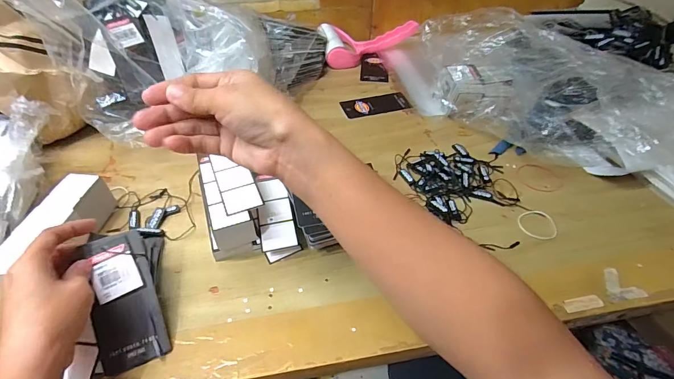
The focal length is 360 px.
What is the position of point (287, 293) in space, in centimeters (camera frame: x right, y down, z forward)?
(-4.6, 9.8, 33.8)

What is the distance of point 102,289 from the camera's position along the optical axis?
0.977ft

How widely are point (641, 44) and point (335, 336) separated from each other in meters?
0.612

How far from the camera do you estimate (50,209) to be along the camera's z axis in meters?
0.350

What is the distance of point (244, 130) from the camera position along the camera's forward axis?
22.9cm

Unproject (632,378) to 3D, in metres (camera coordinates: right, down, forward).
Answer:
(0.592, 0.379, 0.720)

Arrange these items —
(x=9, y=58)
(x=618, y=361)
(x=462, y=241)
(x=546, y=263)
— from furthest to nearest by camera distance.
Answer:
(x=618, y=361)
(x=9, y=58)
(x=546, y=263)
(x=462, y=241)

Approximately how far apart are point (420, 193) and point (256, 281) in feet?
0.698

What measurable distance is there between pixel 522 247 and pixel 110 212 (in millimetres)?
448

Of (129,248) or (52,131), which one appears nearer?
(129,248)

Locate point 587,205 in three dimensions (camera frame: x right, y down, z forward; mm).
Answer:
(287, 18, 413)

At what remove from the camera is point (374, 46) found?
688 mm

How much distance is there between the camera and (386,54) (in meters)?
0.692

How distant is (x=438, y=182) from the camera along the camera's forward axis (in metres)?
0.438

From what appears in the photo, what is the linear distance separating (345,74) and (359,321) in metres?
0.450

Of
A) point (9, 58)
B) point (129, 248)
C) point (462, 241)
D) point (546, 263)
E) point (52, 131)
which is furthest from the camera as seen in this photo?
point (52, 131)

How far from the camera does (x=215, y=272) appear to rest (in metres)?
0.352

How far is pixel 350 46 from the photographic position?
681mm

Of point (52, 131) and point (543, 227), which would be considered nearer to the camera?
point (543, 227)

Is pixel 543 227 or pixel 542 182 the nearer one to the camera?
pixel 543 227

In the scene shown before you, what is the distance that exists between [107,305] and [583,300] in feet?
1.383

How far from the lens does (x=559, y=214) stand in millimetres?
407

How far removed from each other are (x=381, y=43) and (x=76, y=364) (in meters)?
0.648
